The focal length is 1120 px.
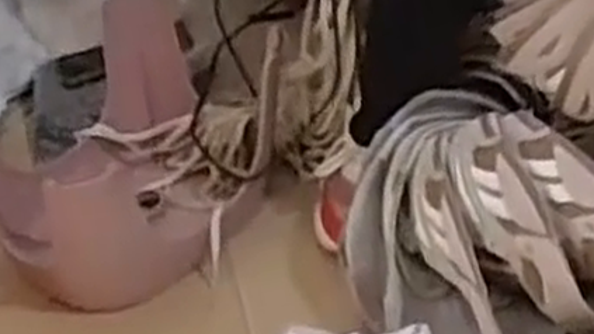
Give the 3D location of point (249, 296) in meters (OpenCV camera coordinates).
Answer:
(-0.047, 0.127, 1.092)

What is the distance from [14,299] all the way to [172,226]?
0.199 m

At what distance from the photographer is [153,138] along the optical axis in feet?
4.069

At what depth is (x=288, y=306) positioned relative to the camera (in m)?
1.096

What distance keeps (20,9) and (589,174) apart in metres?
0.781

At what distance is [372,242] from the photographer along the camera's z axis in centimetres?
102.0

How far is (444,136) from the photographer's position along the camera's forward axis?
0.961m

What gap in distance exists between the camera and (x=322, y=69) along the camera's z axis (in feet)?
3.800

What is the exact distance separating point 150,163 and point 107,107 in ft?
0.260

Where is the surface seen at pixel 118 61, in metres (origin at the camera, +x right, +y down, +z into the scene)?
(-0.195, -0.116, 1.222)

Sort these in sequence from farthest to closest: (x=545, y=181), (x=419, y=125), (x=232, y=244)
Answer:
(x=232, y=244)
(x=419, y=125)
(x=545, y=181)

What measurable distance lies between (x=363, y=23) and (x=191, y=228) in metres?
0.271

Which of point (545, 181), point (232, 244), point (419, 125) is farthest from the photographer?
point (232, 244)

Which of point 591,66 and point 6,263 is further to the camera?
point 6,263

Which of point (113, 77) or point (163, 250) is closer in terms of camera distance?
point (163, 250)

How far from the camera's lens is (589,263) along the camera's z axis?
84.9cm

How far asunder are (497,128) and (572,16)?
111 millimetres

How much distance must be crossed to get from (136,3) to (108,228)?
12.58 inches

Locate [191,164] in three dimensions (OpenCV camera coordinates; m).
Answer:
(-0.114, -0.002, 1.208)

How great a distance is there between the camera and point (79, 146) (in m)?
1.228

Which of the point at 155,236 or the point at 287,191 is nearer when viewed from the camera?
the point at 155,236

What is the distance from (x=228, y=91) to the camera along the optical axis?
133.1 cm

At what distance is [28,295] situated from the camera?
1118 mm
